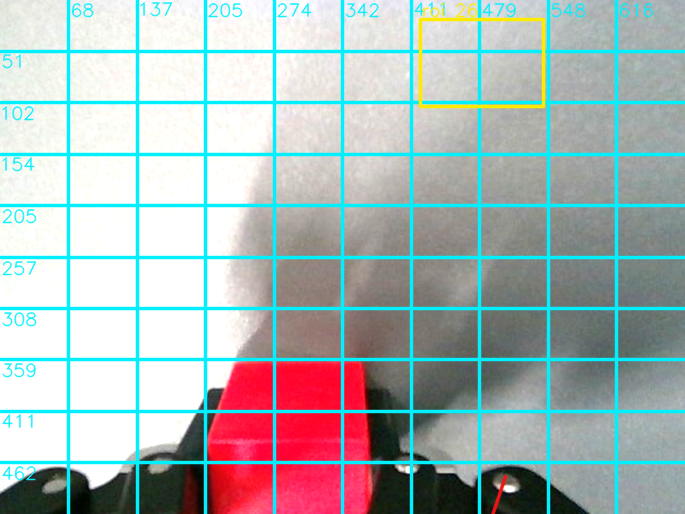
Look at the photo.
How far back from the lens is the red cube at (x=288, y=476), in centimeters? Around 12.1 centimetres.
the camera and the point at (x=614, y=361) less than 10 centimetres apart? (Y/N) N.
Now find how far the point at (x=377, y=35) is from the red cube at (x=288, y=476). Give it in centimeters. Around 9.7 centimetres.
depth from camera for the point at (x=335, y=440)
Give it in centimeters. Around 12.0 centimetres.
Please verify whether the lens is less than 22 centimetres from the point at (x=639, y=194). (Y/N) Y.
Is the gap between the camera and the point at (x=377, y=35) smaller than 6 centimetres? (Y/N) N.
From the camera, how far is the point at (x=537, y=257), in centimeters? Around 13.5 centimetres.
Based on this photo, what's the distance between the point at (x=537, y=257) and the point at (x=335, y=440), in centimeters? Around 6.3 centimetres.
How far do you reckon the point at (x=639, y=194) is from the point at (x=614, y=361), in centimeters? Around 4.2 centimetres.
